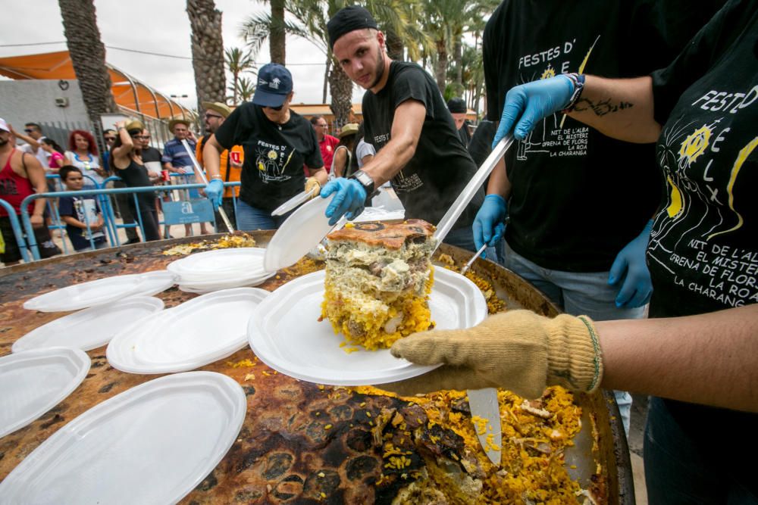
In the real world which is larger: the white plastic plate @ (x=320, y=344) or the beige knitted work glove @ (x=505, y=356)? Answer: the white plastic plate
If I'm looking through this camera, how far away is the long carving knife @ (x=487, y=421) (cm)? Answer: 47.6 centimetres
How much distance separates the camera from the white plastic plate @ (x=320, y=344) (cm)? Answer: 49.0 centimetres
